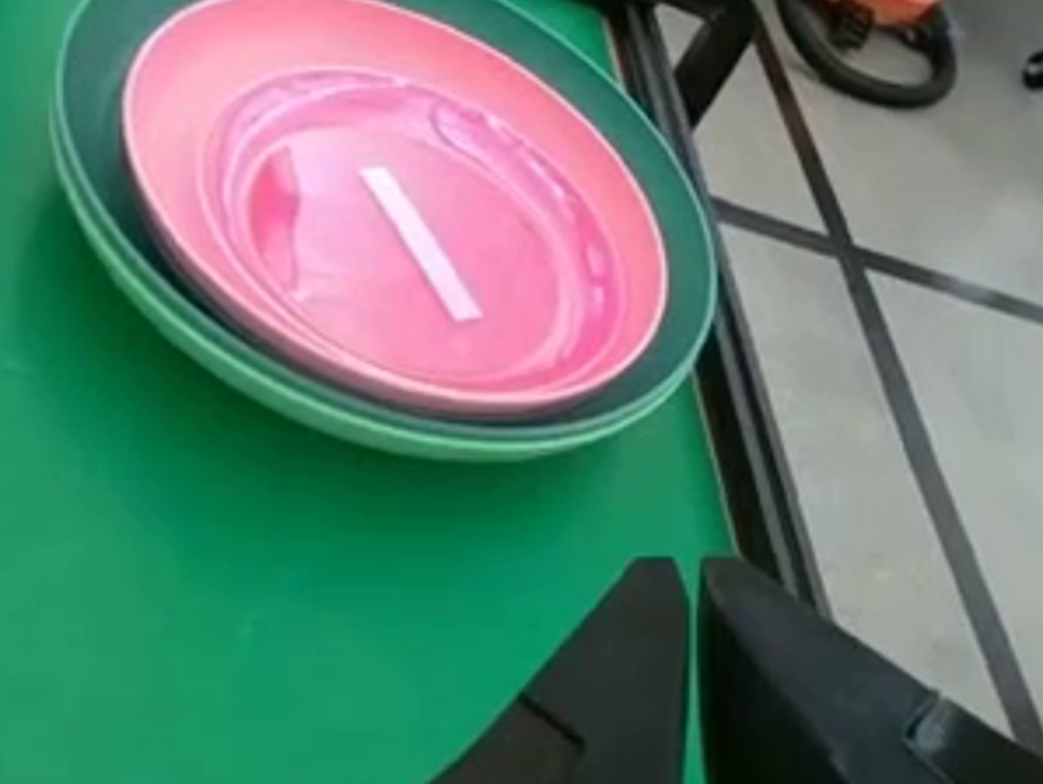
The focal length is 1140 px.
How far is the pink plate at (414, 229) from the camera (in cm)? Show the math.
Physical size: about 19.4 cm
Edges: (130, 73), (653, 334)
Apparent size = sqrt((653 - 130)^2 + (334 - 73)^2) = 585 px
Depth = focal length * physical size / apparent size = 1140 * 19.4 / 585 = 37.8 cm
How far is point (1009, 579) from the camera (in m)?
1.932
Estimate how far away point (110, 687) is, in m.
0.294
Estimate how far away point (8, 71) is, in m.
0.416
